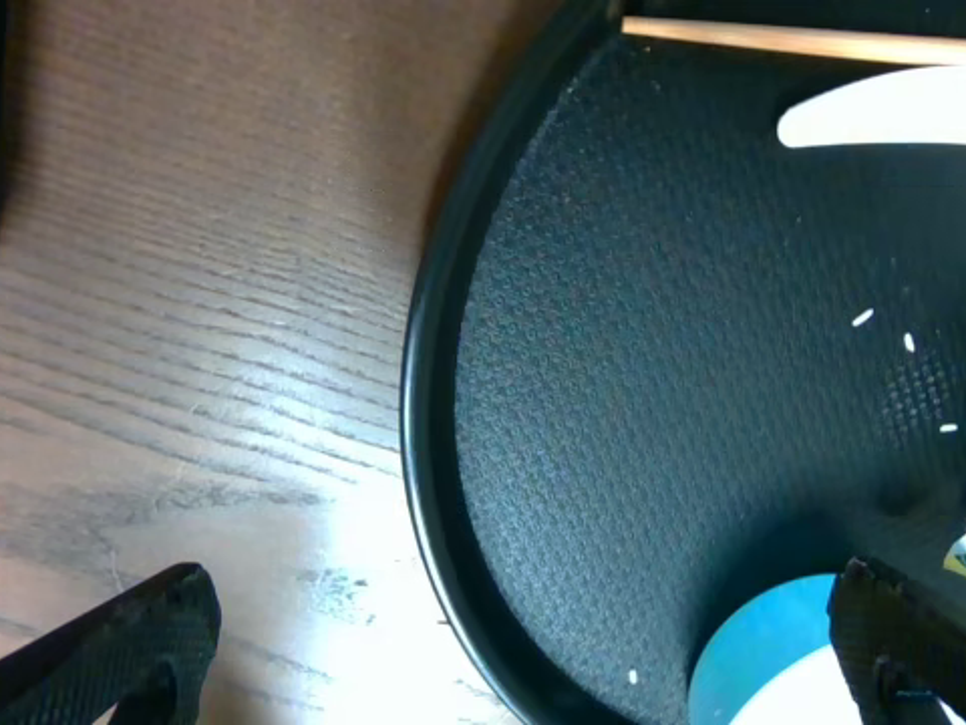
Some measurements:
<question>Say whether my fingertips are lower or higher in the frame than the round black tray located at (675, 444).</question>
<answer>Lower.</answer>
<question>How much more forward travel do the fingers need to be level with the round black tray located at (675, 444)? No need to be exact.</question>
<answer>About 0.12 m.</answer>
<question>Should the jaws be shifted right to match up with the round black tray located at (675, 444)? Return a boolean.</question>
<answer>True</answer>
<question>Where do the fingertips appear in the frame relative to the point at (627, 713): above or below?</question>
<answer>Above.</answer>
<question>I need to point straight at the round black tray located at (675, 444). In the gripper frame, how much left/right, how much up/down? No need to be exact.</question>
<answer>Right 0.05 m and down 0.05 m.</answer>
